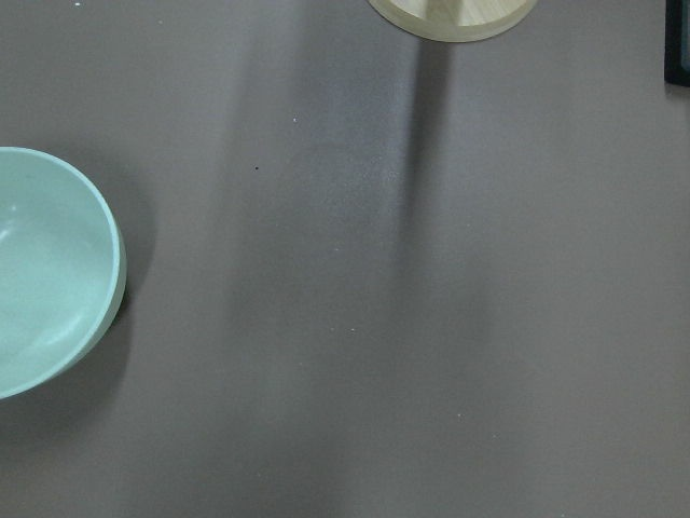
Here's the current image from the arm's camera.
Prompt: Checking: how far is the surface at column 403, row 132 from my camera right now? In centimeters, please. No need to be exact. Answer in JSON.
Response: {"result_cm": 35}

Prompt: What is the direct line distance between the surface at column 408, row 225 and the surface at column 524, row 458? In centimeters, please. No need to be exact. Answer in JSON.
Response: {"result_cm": 16}

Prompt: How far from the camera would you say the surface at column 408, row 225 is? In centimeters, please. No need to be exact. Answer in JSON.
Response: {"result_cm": 33}

